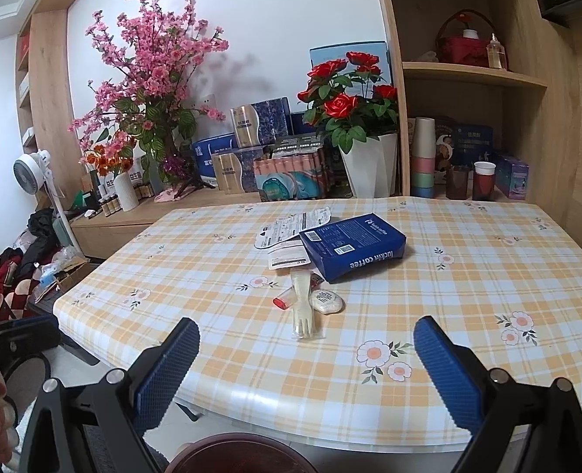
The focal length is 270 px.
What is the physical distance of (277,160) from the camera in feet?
2.441

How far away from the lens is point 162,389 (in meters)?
0.076

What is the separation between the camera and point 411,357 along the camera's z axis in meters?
0.258

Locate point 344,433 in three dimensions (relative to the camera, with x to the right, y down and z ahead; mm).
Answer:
(49, 192, 206)

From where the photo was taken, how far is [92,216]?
135.3 cm

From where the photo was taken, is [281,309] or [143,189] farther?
[143,189]

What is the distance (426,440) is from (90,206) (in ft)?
6.624

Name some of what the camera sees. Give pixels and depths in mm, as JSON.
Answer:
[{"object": "blue coffee box", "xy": [353, 245], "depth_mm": 416}, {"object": "wrapped fork", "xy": [305, 311], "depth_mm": 356}, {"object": "white sachet", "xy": [328, 302], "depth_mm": 350}, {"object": "small red-capped tube", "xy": [285, 301], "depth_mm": 377}]

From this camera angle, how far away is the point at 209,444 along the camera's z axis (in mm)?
323

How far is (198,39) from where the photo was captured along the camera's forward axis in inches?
37.32

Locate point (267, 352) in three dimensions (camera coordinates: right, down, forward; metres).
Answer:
(-0.030, 0.141, 0.308)

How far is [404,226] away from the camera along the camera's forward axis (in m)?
0.524

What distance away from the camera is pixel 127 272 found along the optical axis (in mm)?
554

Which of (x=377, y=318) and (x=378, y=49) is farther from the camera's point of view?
(x=378, y=49)

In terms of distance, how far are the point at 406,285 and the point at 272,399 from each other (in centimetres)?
24.8

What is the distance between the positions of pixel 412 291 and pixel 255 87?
1016mm

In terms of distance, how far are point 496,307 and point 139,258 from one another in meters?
0.748

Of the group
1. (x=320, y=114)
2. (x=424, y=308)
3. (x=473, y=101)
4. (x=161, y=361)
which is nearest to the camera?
(x=161, y=361)
